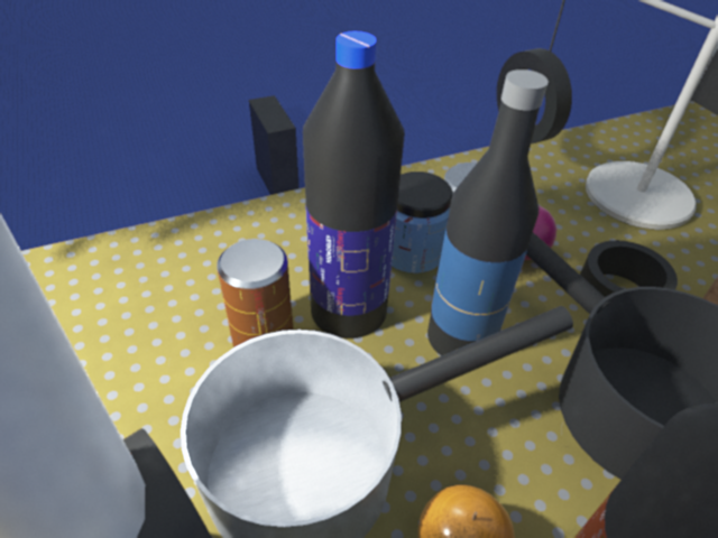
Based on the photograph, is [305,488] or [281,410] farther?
[281,410]

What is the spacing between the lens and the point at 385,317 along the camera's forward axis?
63.4 cm

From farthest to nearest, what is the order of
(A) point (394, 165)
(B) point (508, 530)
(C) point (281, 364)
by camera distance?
1. (C) point (281, 364)
2. (A) point (394, 165)
3. (B) point (508, 530)

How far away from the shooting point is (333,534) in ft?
1.346

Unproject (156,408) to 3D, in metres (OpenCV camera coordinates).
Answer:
(-0.197, 0.136, 0.545)

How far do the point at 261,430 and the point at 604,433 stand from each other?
1.015 feet

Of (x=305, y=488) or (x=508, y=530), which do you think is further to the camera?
(x=305, y=488)

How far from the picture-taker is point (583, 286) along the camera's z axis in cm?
54.5

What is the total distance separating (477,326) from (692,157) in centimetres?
59.2

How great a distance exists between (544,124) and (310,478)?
1.626 ft

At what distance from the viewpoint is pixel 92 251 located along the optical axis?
699 mm

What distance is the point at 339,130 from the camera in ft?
1.461

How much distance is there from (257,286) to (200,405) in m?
0.113

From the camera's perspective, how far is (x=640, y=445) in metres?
0.467

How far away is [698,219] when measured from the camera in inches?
30.85

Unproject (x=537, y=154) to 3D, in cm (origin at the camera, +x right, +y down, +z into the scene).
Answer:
(28.5, -18.3, 88.9)

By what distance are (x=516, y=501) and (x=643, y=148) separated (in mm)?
665

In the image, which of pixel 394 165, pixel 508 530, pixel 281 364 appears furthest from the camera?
pixel 281 364

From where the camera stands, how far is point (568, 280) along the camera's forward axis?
0.551m

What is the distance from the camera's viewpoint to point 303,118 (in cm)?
273.4

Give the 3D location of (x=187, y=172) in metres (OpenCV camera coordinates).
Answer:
(-0.730, -0.414, 2.386)

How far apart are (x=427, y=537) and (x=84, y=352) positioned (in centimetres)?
39.8
